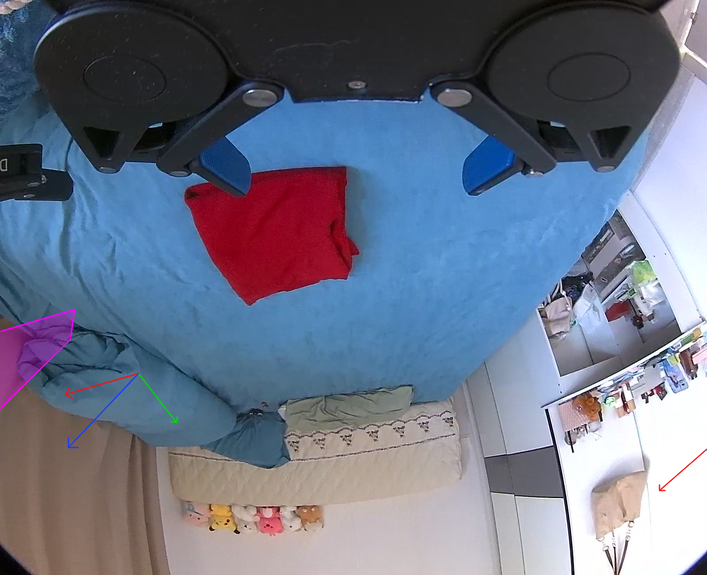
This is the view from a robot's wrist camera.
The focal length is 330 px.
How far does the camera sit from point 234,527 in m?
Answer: 1.506
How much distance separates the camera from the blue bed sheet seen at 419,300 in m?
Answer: 0.782
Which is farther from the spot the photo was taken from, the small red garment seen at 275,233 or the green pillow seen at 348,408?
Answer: green pillow
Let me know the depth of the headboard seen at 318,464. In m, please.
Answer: 1.706
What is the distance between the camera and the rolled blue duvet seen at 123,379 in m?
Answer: 0.731
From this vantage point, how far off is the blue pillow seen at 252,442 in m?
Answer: 1.624
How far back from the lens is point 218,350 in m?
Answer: 0.912
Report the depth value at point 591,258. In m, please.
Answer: 1.174
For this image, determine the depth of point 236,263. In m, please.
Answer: 0.543
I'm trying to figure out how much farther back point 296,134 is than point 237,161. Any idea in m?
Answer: 0.242
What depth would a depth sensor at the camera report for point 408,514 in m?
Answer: 1.594
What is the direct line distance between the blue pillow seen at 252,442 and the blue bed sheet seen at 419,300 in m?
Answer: 1.445
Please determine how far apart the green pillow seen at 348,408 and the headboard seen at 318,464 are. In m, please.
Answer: 0.553
